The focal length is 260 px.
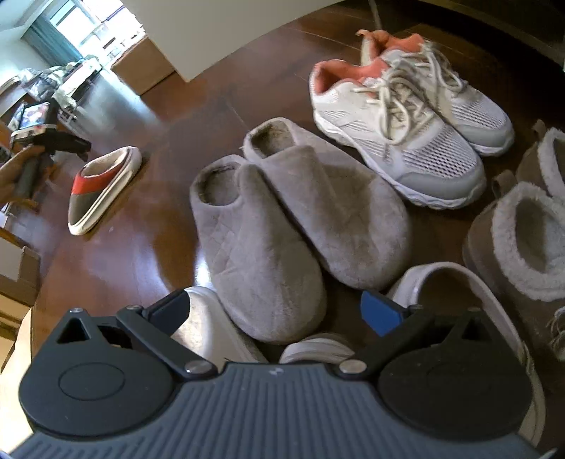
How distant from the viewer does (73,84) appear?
265.2cm

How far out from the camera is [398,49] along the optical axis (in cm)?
22.9

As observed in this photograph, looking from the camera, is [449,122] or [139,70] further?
[139,70]

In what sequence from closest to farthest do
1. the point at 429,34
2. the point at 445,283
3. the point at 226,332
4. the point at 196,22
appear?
the point at 445,283 < the point at 226,332 < the point at 196,22 < the point at 429,34

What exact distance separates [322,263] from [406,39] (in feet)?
1.041

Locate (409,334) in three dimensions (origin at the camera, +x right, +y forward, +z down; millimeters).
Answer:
(40, 68, 32)

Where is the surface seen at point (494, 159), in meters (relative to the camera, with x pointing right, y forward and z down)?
(0.259, 0.227, -0.081)

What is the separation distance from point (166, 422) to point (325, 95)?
0.302 meters

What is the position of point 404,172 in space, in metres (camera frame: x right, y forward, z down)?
(0.125, 0.234, -0.055)

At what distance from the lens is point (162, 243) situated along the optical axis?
39.1 centimetres

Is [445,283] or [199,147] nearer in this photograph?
[445,283]

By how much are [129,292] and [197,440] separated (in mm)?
413

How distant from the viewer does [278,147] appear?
344 millimetres

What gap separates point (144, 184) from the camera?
1.640ft

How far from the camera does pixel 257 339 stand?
228mm

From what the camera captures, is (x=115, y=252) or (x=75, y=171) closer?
(x=115, y=252)

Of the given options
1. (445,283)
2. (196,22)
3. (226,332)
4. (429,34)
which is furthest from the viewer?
(429,34)

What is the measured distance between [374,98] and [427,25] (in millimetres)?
455

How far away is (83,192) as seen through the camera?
47.8 centimetres

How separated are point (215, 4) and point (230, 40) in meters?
0.071

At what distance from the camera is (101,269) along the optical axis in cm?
43.9

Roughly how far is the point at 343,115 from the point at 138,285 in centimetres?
37.6

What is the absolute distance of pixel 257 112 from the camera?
1.461ft
